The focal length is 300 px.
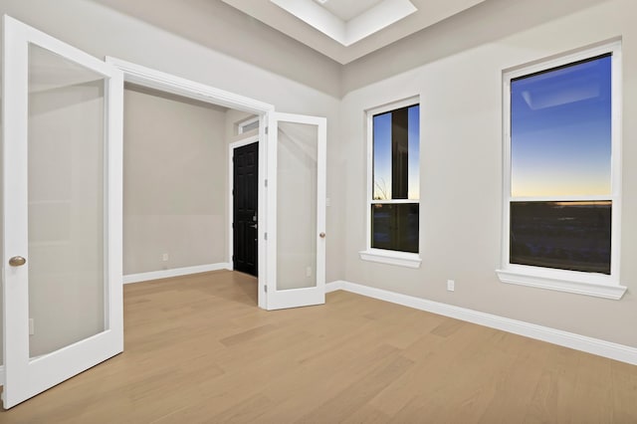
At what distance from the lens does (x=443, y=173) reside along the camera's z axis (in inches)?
135

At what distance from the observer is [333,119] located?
14.6 feet

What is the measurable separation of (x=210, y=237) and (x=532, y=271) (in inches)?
208

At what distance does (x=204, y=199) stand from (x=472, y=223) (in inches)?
189

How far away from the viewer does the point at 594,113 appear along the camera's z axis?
2629 mm

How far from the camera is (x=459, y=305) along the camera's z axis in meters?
3.30

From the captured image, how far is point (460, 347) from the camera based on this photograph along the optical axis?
2.62 metres

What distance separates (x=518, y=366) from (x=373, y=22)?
12.1 ft

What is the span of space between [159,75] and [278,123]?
1.37 m

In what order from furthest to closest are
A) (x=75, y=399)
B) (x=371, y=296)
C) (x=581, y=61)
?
1. (x=371, y=296)
2. (x=581, y=61)
3. (x=75, y=399)

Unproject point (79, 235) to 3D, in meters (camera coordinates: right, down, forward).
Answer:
(-1.83, 0.18, 2.29)

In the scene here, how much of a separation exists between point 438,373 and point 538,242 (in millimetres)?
1716

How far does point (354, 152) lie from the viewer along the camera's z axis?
440cm

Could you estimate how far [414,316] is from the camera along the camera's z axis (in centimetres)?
340

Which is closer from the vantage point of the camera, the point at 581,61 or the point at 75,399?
the point at 75,399

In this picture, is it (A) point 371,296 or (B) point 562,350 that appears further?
(A) point 371,296

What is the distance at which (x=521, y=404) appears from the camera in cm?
187

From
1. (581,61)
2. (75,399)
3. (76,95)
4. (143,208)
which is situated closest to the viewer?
(75,399)

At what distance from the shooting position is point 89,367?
2225mm

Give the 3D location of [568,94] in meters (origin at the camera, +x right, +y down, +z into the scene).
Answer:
(2.31, -1.09, 2.76)

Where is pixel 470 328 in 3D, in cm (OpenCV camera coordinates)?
(154, 118, 303)

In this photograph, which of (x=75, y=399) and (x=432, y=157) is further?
(x=432, y=157)

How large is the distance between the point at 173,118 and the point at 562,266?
6.10 m
